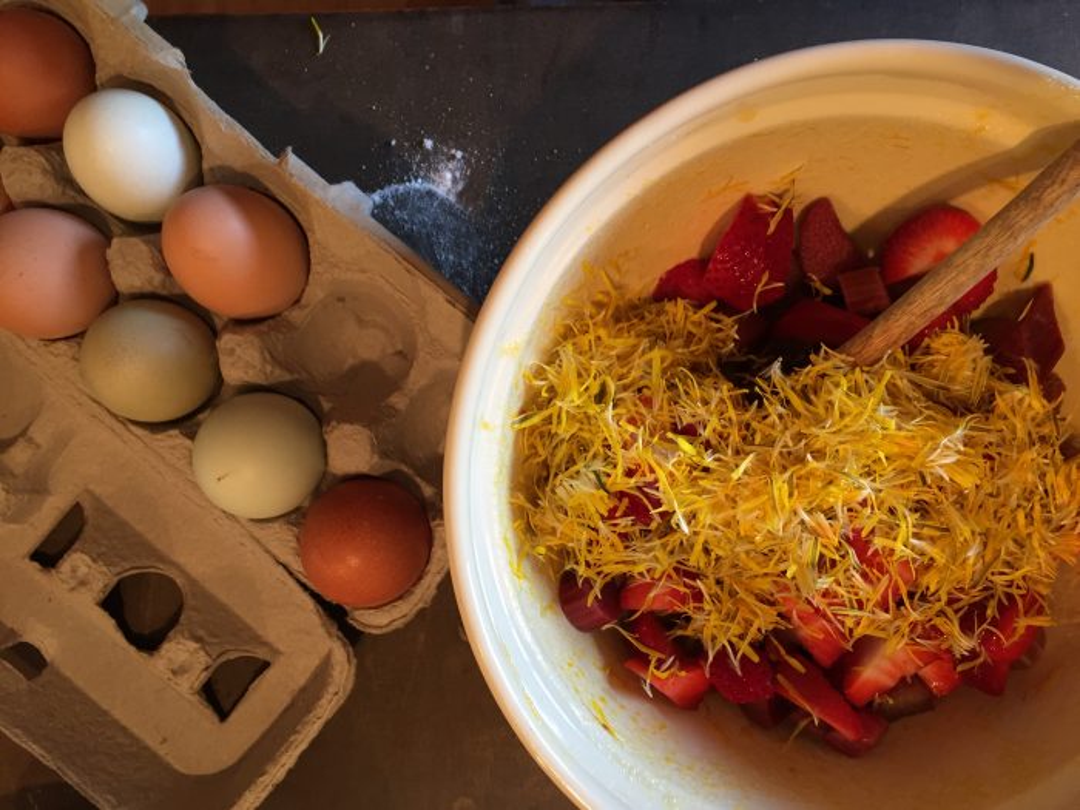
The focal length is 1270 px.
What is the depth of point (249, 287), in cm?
41.9
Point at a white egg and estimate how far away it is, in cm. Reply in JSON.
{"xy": [130, 153], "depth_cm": 41.7}
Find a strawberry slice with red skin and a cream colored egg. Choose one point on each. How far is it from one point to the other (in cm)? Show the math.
Strawberry slice with red skin: at (752, 258), depth ≈ 39.1 cm
Cream colored egg: at (148, 360), depth ≈ 42.2 cm
Gap across the image ≈ 19.7 cm
Depth gap = 42.2 - 39.1 = 3.1 cm
Total distance = √(gap across the image² + depth gap²) = √(19.7² + 3.1²) = 19.9 cm
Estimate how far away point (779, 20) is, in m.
0.469
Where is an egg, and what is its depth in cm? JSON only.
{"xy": [235, 250], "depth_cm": 41.2}
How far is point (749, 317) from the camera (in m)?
0.405
